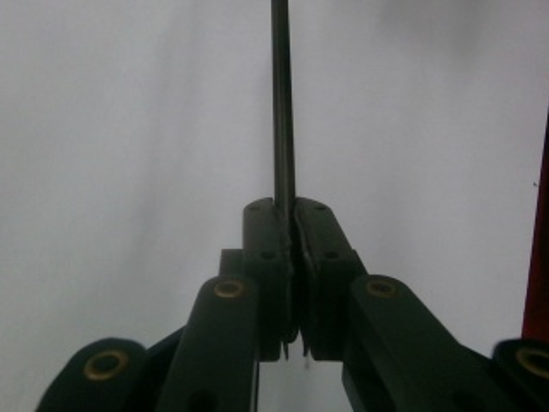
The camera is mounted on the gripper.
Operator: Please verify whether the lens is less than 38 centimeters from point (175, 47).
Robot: yes
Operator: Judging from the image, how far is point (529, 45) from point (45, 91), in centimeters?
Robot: approximately 27.7 centimeters
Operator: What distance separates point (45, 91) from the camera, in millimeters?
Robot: approximately 155 millimeters
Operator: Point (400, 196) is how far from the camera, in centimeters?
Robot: approximately 18.0 centimeters
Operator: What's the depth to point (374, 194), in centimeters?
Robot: approximately 17.7 centimeters
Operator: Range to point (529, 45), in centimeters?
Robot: approximately 24.2 centimeters
